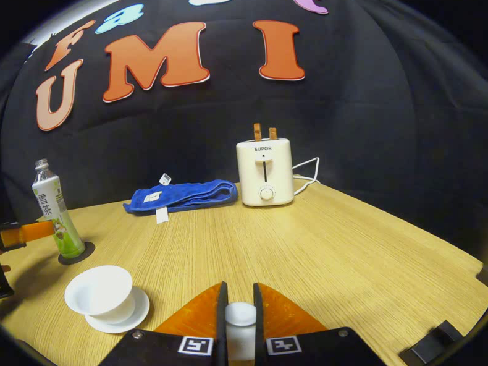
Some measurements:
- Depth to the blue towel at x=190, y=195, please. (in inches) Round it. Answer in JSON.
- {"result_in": 21}
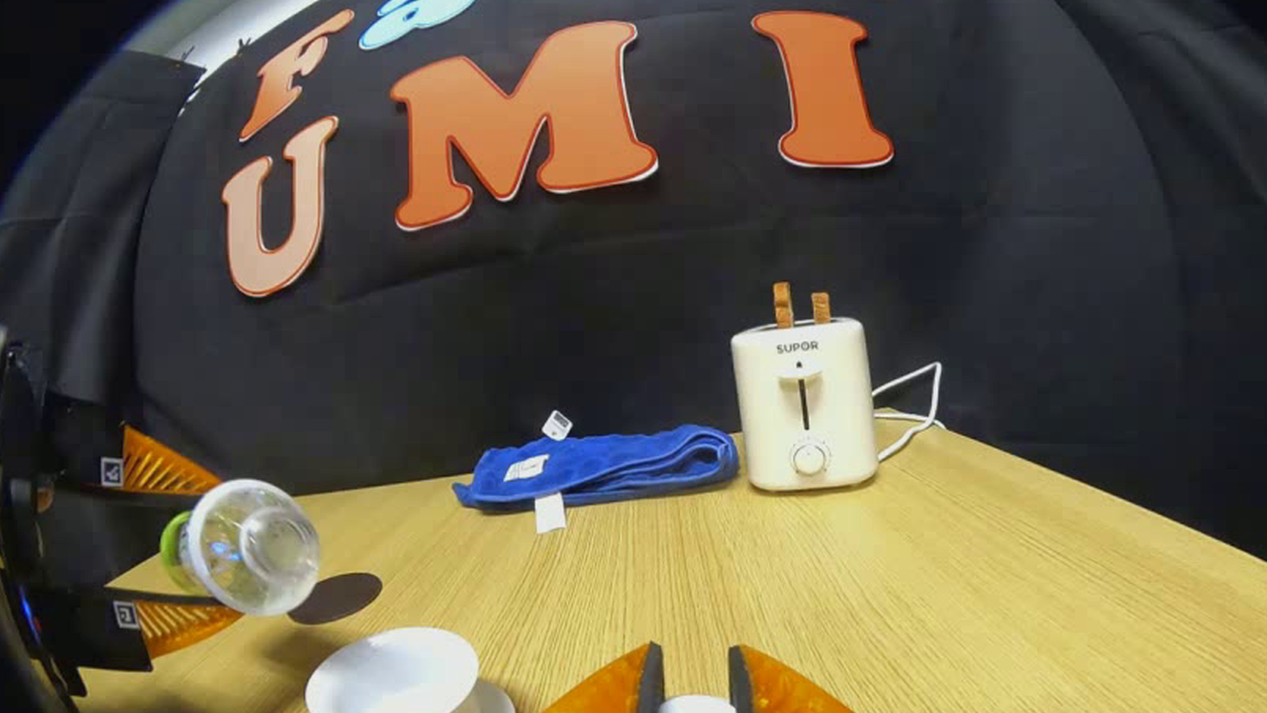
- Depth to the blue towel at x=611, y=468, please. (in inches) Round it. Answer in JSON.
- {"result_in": 22}
